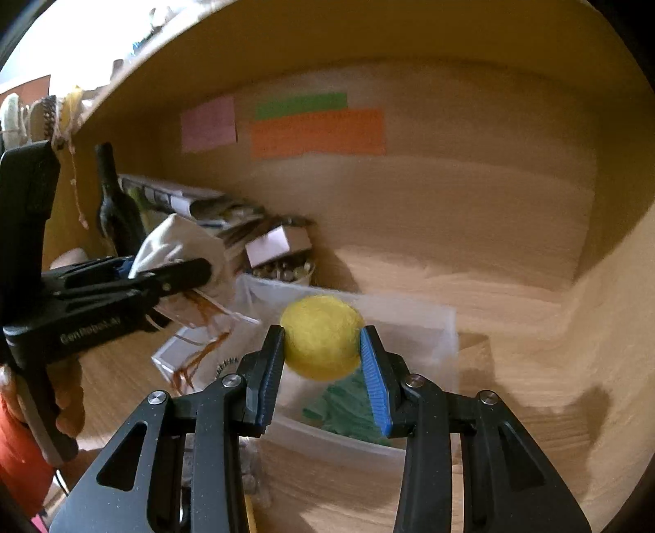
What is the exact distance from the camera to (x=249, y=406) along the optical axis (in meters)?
0.067

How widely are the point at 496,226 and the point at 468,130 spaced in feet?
0.429

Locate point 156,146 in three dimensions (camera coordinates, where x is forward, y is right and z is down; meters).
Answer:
(0.418, -0.364, -0.276)

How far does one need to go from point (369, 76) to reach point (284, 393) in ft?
1.284

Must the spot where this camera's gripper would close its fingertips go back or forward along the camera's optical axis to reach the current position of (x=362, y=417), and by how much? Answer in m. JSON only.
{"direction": "forward", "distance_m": 0.064}

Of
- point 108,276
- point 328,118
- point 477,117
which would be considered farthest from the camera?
point 328,118

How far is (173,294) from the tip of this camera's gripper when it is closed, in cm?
9.5

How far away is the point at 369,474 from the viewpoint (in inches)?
6.42

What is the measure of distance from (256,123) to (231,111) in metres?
0.059

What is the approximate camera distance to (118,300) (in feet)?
0.283

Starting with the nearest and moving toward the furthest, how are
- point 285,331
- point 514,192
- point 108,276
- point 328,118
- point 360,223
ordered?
1. point 285,331
2. point 108,276
3. point 514,192
4. point 328,118
5. point 360,223

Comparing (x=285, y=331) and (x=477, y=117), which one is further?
(x=477, y=117)

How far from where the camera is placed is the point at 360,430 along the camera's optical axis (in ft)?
0.602

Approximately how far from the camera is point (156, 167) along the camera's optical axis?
0.437m

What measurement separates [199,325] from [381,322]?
0.188 m

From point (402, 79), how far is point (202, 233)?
0.289 m

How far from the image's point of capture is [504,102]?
19.3cm

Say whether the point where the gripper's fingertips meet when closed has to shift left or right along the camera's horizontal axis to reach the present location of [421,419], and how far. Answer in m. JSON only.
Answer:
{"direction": "right", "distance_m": 0.026}

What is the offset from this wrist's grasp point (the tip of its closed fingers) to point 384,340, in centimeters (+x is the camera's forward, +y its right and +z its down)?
(15.4, 7.2, 4.3)

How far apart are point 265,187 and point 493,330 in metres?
0.414

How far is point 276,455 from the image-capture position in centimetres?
18.4

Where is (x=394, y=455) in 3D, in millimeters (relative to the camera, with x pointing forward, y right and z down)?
(125, 46, 116)

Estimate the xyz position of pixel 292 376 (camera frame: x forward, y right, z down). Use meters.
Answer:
(0.269, -0.034, 0.118)

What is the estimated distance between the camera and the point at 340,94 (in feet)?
0.899

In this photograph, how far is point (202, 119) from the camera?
363mm

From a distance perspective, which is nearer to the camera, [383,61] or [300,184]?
[383,61]

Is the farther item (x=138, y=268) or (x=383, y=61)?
(x=383, y=61)
